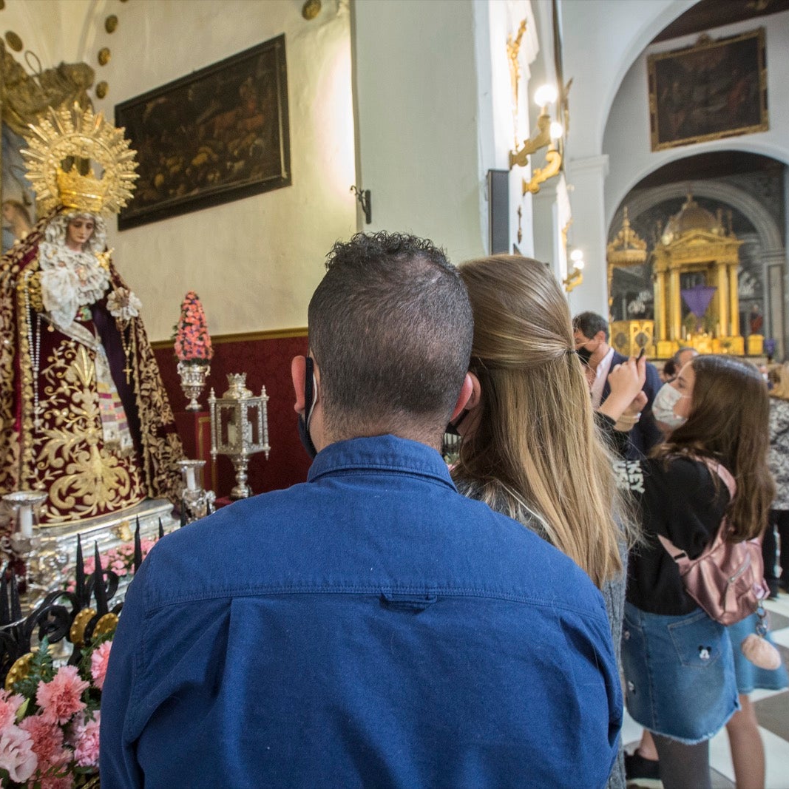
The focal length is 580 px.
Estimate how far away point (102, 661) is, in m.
1.39
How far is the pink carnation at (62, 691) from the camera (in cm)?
127.8
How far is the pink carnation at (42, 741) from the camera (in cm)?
124.3
